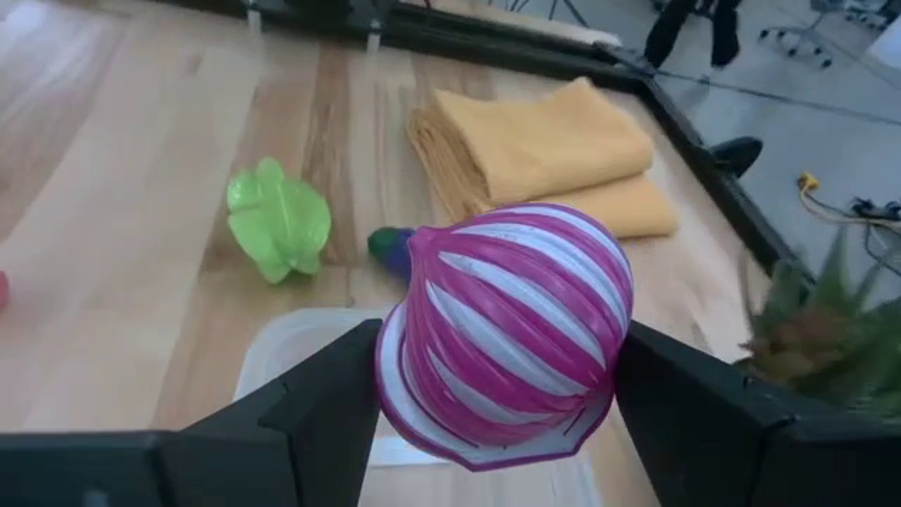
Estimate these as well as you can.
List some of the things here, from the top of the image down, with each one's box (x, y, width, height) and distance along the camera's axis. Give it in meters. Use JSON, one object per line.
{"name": "folded yellow cloth", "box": [408, 79, 268, 159], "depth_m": 0.347}
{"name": "green toy lettuce", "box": [227, 158, 104, 126], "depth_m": 0.221}
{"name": "yellow cable connector", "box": [797, 172, 22, 20], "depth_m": 2.552}
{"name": "green pineapple top", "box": [736, 230, 165, 194], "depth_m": 0.172}
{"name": "clear plastic tray", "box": [234, 308, 212, 158], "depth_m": 0.170}

